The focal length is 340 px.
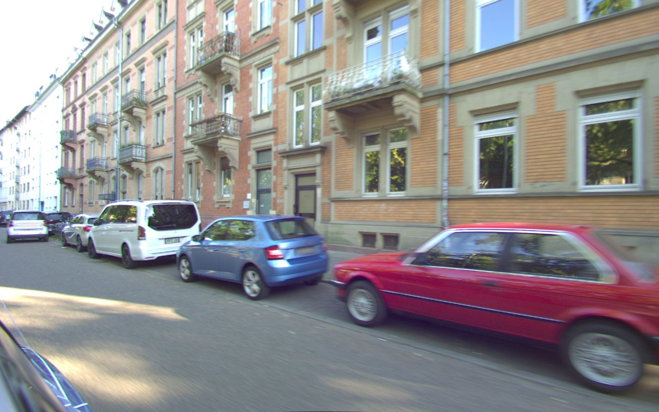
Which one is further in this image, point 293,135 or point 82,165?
point 82,165

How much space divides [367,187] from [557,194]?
5.49 metres

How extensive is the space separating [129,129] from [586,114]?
27.3 meters

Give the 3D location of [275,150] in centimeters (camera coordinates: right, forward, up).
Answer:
(-203, 1416, 220)

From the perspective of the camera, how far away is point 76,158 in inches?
1387

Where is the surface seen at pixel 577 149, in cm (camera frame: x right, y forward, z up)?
(550, 746, 117)

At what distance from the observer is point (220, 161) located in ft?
56.9

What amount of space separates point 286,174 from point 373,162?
11.3ft

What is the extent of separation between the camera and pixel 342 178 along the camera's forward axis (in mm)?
11613

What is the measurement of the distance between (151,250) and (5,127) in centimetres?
7911

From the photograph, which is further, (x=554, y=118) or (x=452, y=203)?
(x=452, y=203)

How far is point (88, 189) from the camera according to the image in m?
32.3

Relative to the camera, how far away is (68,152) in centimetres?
3736

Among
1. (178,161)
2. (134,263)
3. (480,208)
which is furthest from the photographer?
(178,161)

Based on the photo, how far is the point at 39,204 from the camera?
46.6 m

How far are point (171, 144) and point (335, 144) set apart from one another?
13210 mm

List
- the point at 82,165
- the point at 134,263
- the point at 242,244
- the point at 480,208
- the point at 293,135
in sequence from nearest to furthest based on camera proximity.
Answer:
1. the point at 242,244
2. the point at 480,208
3. the point at 134,263
4. the point at 293,135
5. the point at 82,165

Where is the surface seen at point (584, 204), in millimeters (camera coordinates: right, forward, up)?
(5562, 7330, -1)

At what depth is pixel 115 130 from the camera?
2767cm

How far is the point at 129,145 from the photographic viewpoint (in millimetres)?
22930

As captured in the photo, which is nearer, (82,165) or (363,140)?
(363,140)

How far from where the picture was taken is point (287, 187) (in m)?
13.5

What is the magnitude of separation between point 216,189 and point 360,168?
892 cm
